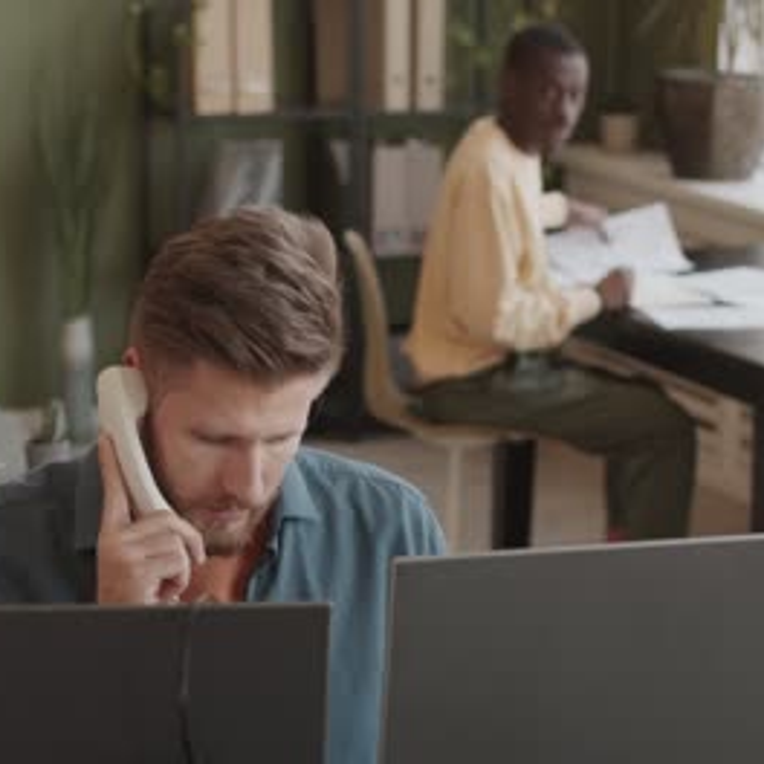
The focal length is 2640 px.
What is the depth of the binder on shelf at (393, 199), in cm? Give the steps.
Edge pixels: (390, 144), (390, 255)
Physical span ~ 27.5 cm
Apparent span = 255 - 144 = 111 px
Distance from the camera = focal length * physical span / apparent span = 2640 * 27.5 / 111 = 654.1 cm
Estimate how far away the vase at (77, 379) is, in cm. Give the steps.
Edge pixels: (77, 314), (81, 445)
Physical span ~ 31.8 cm
Apparent span = sqrt((81 - 77)**2 + (445 - 314)**2) = 131 px
Distance from the camera = focal length * physical span / apparent span = 2640 * 31.8 / 131 = 640.9 cm
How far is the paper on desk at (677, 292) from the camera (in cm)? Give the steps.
Edge pixels: (630, 295), (712, 300)
Physical span ~ 15.3 cm
Apparent span = sqrt((712 - 630)**2 + (300 - 295)**2) = 82 px
Distance from the camera = focal length * physical span / apparent span = 2640 * 15.3 / 82 = 492.6 cm
